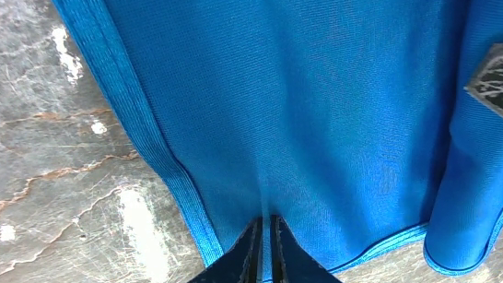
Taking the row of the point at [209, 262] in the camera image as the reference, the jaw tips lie above it.
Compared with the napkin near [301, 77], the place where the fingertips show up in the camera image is lower.
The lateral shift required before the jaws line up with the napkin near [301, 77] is 0.01 m to the right.
